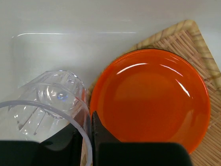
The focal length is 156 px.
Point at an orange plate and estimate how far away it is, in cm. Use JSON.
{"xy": [150, 98], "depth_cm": 21.1}
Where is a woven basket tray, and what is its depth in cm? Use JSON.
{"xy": [189, 38], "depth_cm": 19.3}
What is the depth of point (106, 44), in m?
0.22
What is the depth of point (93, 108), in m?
0.20
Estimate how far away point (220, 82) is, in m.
0.21
